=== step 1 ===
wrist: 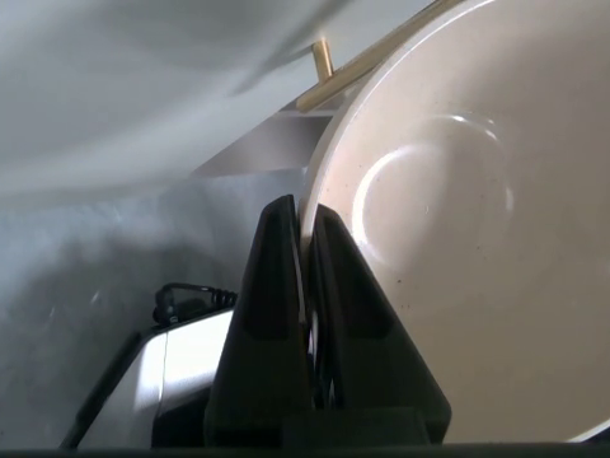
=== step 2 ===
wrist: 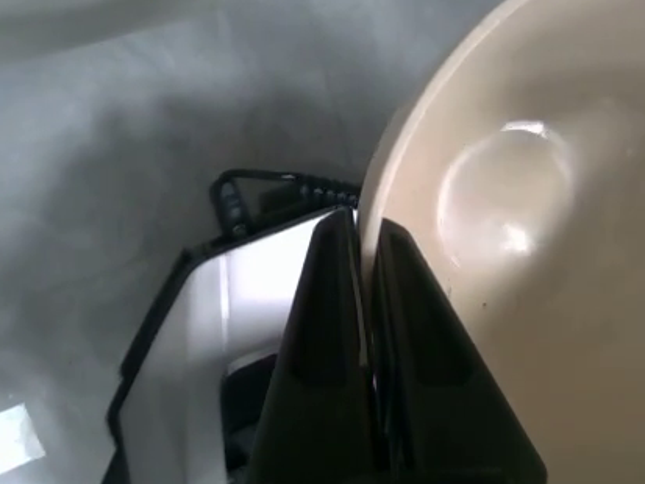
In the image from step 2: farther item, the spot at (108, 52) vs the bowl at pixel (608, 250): the spot at (108, 52)
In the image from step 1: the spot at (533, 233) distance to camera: 0.17 metres
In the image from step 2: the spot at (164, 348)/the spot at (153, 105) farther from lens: the spot at (153, 105)
